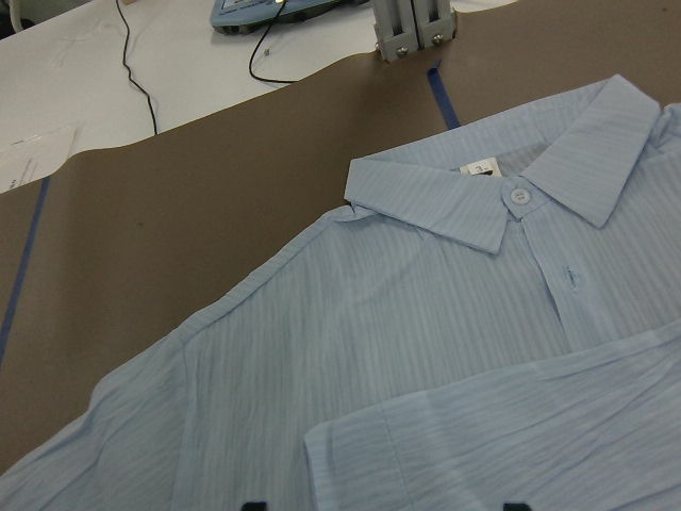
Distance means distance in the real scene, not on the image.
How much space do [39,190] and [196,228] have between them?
220 millimetres

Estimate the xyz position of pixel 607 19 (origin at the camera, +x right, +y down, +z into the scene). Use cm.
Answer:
(21.7, -19.2, 40.1)

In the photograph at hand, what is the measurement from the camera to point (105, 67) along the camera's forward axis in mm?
839

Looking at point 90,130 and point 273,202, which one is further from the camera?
point 90,130

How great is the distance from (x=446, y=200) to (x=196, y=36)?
640mm

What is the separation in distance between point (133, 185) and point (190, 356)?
0.21m

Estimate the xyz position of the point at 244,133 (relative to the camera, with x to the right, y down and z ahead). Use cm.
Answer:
(-9.1, -11.2, 45.9)

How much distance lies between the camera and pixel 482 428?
259 mm

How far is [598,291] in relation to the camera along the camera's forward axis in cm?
28.2

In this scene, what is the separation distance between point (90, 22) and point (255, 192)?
79.7cm

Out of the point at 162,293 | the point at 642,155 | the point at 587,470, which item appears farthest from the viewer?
the point at 162,293

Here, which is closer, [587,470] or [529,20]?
[587,470]

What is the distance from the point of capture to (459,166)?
0.36 meters

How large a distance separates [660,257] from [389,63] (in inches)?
10.92

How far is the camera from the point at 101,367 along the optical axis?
35.7 centimetres

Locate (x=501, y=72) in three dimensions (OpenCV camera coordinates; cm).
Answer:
(13.1, -14.8, 40.3)

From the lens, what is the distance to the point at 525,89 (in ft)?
1.27

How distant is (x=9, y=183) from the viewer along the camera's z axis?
0.73 meters

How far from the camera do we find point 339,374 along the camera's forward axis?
300 millimetres

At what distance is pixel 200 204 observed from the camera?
423mm

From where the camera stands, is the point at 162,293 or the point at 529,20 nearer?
the point at 162,293

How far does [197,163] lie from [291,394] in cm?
25.0

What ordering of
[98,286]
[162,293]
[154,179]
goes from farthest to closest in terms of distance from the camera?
[154,179] > [98,286] > [162,293]
